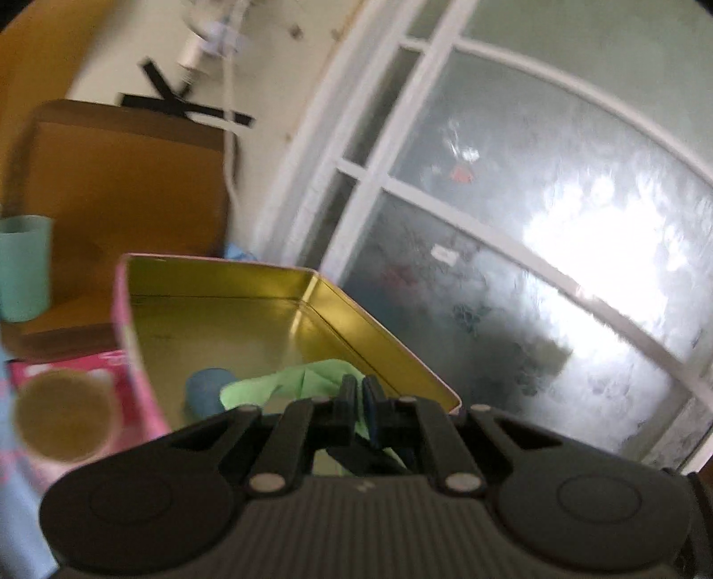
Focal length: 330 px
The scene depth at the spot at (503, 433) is 0.07 m.
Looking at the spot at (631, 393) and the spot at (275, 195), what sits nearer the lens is the spot at (631, 393).
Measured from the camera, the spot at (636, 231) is 0.33 m away.
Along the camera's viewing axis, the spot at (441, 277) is 0.47 m out.
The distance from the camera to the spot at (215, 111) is 0.36 m.
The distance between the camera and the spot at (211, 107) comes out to 0.35 m.
